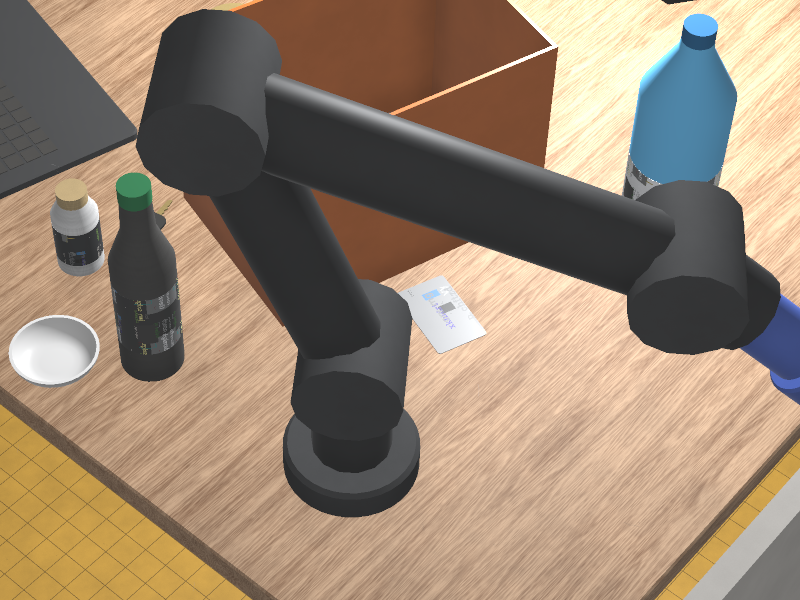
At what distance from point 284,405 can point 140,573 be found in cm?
99.1

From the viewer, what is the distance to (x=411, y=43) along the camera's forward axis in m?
1.97

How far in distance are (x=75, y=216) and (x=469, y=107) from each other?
38.7 cm

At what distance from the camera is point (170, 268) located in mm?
1692

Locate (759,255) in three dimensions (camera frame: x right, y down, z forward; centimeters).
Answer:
(35.8, -4.4, 191.0)

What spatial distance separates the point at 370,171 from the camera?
4.604ft

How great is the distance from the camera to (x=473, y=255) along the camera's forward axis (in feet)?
6.24

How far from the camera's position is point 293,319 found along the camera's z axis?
1531 millimetres

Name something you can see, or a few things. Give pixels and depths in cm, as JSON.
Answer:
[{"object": "card", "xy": [442, 314], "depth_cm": 184.8}, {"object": "bottle", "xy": [144, 287], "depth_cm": 168.5}]

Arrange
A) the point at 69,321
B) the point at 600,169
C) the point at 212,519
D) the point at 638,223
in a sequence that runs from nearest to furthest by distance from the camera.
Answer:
the point at 638,223 → the point at 212,519 → the point at 69,321 → the point at 600,169

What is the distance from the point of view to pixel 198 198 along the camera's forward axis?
74.85 inches

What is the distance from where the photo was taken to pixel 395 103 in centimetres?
202.2

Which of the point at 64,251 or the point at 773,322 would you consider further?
the point at 64,251

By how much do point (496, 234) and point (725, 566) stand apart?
304 mm

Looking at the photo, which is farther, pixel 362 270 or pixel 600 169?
pixel 600 169

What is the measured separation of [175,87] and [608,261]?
0.35 m

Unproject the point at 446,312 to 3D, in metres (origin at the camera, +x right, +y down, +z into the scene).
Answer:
(0.045, 0.012, 1.849)

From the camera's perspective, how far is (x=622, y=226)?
1.45 meters
